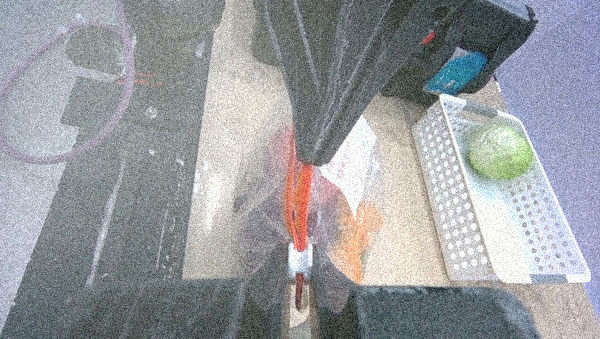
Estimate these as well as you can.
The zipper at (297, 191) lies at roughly 5.5 inches from the camera.
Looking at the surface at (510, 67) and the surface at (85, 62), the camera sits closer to the surface at (85, 62).
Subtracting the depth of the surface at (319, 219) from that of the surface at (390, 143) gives 12.2 inches.
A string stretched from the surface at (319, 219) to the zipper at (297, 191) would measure 3.0 inches.
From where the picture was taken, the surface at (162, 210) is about 12.9 inches away.
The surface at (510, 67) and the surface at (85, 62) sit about 35.9 inches from each other.
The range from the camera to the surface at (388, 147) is 20.3 inches.
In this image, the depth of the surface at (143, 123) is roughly 13.9 inches.
